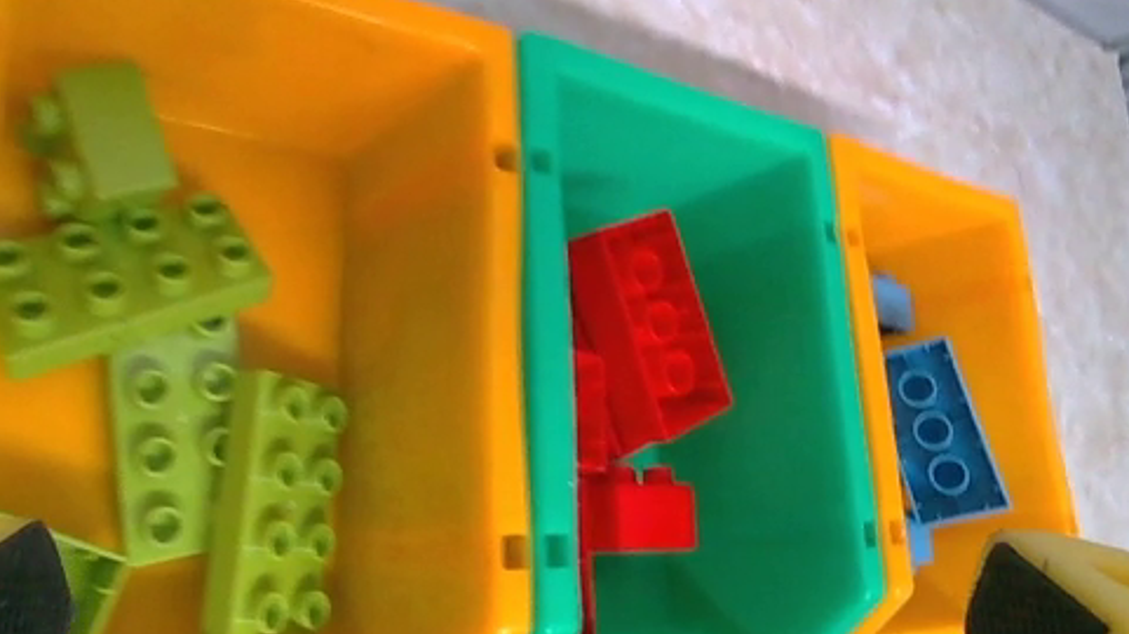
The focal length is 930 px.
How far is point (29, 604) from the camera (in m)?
0.09
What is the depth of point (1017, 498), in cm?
33.7
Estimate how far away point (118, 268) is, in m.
0.21
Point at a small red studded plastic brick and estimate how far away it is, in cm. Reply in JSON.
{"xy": [639, 308], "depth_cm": 27.5}
